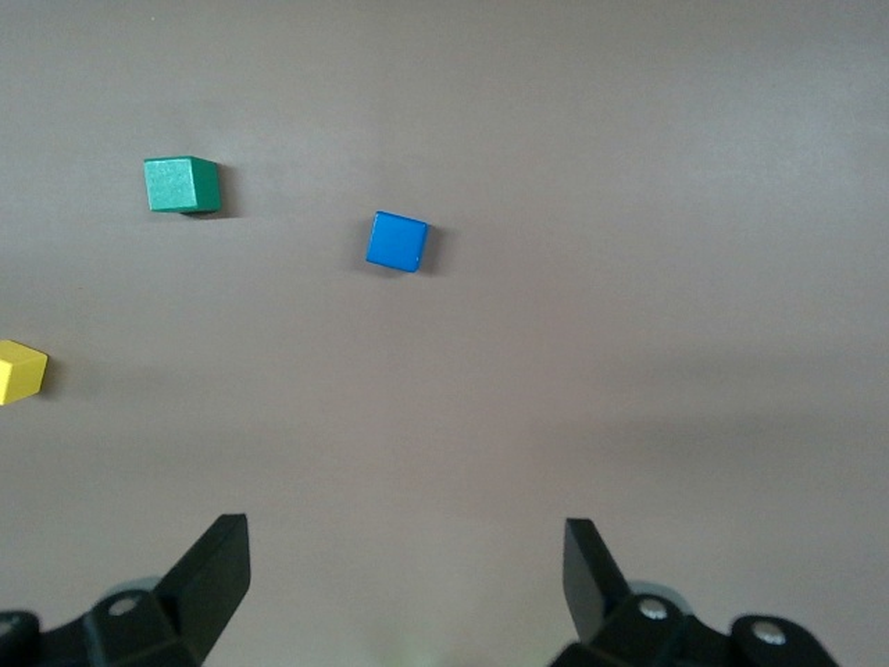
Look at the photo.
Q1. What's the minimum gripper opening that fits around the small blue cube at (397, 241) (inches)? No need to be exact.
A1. 2 inches

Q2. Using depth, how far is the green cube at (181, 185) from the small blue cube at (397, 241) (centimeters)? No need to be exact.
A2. 22 centimeters

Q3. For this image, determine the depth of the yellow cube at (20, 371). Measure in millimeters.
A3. 565 millimeters

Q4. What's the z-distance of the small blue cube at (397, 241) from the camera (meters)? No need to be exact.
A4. 0.51 meters

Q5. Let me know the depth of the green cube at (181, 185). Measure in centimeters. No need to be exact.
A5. 52 centimeters

